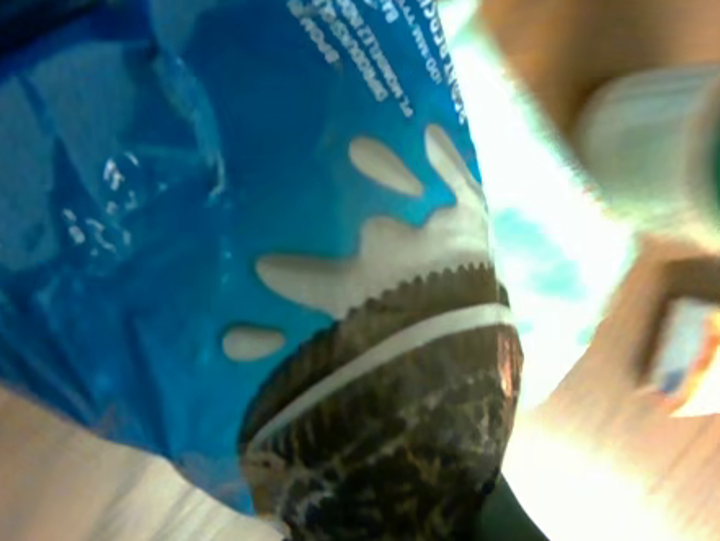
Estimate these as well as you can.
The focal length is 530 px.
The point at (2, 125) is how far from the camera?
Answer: About 13.3 centimetres
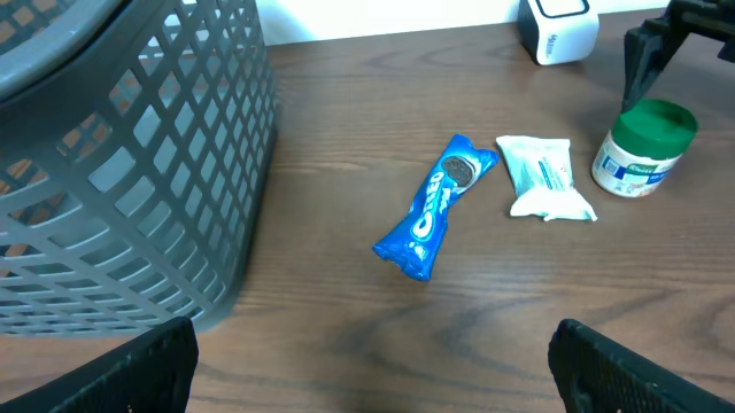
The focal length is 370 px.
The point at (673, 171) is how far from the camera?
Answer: About 41.6 centimetres
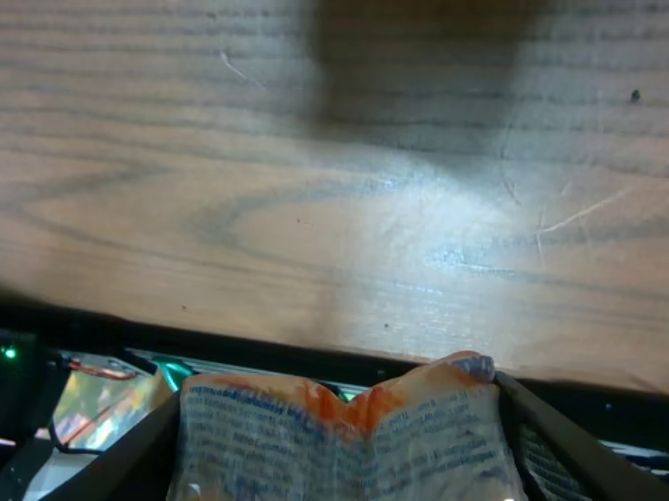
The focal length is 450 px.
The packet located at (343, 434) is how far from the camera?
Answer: About 8.2 centimetres
